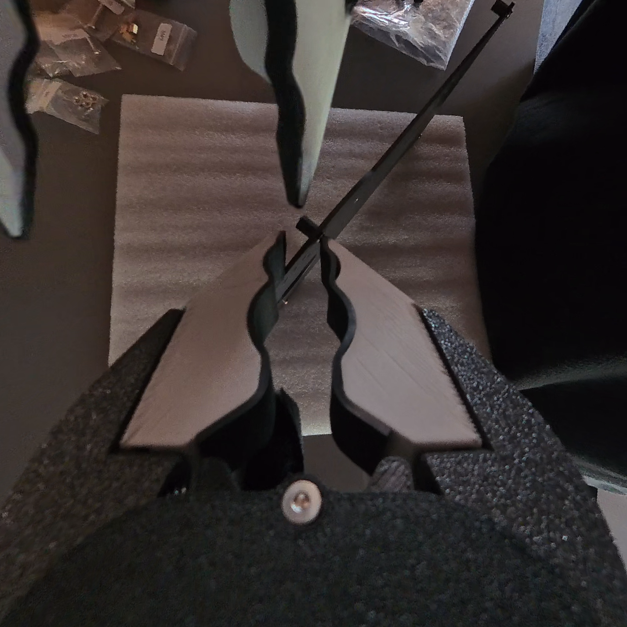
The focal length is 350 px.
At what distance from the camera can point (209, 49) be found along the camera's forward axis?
289 mm

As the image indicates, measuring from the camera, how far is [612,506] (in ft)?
4.422

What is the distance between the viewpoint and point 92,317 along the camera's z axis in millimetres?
266

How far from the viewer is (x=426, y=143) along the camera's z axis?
0.319 metres

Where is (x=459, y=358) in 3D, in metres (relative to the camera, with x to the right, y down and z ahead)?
(0.033, 0.009, 0.083)

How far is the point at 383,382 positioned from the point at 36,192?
1.031ft

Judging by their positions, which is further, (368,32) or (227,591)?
(368,32)

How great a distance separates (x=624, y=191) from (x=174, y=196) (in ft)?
0.999

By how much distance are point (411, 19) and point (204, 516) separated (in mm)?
436

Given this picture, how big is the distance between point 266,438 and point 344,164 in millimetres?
278

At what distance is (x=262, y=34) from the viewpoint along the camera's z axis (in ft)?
0.377

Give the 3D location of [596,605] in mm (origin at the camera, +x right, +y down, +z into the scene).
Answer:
(36, 37, 51)

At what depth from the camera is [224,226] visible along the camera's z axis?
0.283 m

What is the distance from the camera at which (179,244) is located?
0.906 ft

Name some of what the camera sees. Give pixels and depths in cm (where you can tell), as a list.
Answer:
- long thin black strip [410,143]
- white foam sheet [204,193]: 28.1 cm

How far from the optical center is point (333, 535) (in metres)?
0.053

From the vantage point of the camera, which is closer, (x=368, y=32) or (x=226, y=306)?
(x=226, y=306)

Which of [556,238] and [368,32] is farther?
[368,32]
